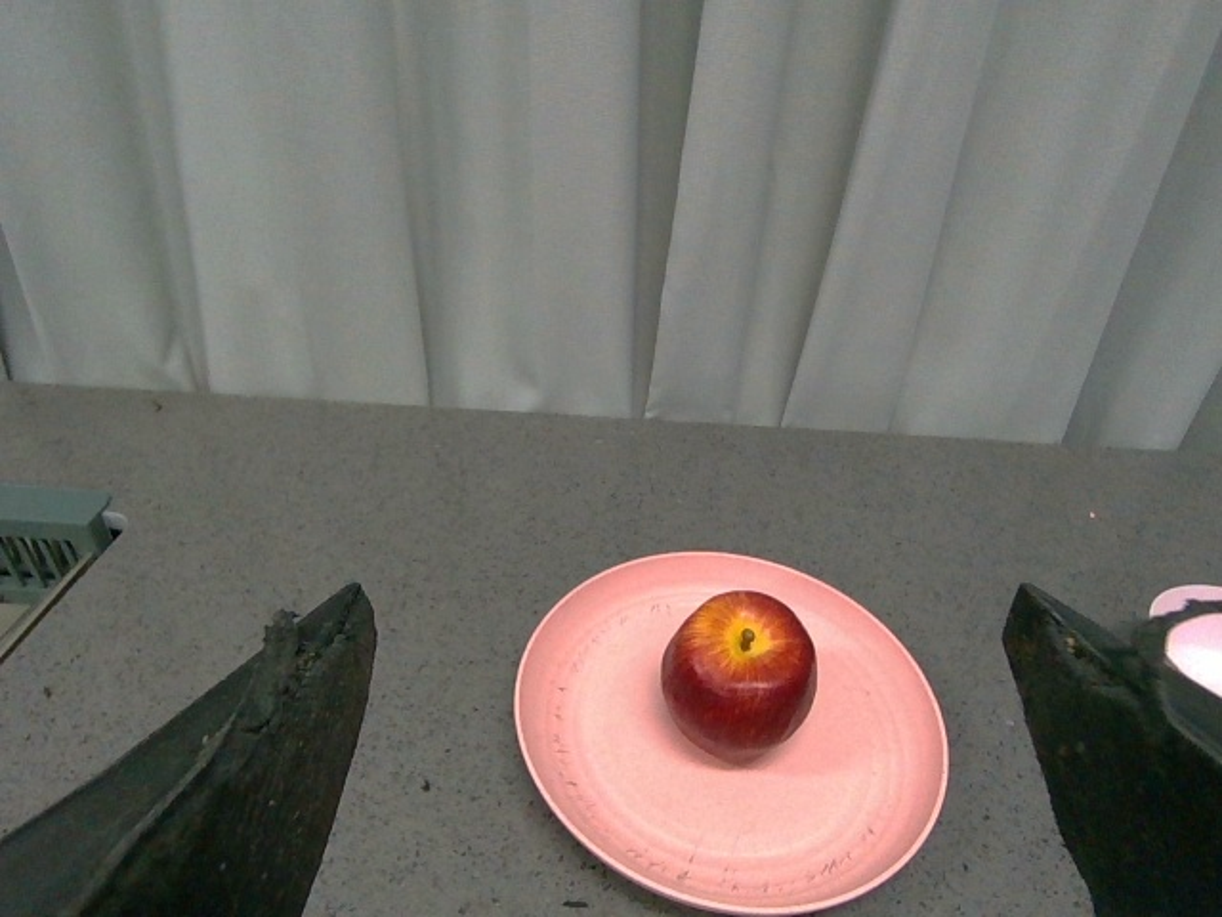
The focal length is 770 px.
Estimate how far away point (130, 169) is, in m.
0.61
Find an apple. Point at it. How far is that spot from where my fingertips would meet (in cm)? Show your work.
Where the fingertips would meet: at (686, 609), depth: about 10.2 cm
Apple: at (739, 667), depth: about 36.9 cm
Forward = object depth - fingertip depth = 36.9 - 10.2 = 26.7 cm
Right of the fingertips: about 5.3 cm
Down from the fingertips: about 7.7 cm
Straight-line distance = sqrt(forward^2 + right^2 + down^2) = sqrt(26.7^2 + 5.3^2 + 7.7^2) = 28.3 cm
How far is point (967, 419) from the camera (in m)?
0.71
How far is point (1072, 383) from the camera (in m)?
0.68
